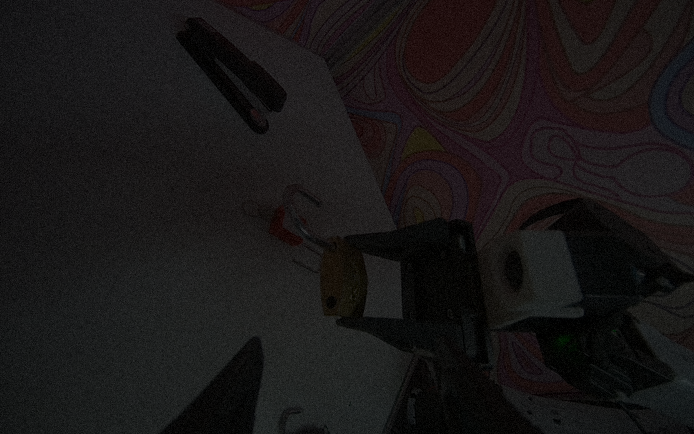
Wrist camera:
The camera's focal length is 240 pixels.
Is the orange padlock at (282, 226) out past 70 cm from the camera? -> No.
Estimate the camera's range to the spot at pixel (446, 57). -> 58.2 cm.
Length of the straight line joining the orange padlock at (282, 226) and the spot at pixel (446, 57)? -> 55.0 cm.
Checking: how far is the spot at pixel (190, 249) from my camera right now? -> 25.2 cm.
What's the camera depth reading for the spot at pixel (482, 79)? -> 55.3 cm.
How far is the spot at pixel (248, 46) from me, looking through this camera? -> 43.7 cm.
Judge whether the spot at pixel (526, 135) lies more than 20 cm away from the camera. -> Yes.
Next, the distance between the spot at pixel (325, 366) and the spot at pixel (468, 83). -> 61.9 cm.
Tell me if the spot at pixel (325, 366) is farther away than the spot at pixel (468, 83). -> No.
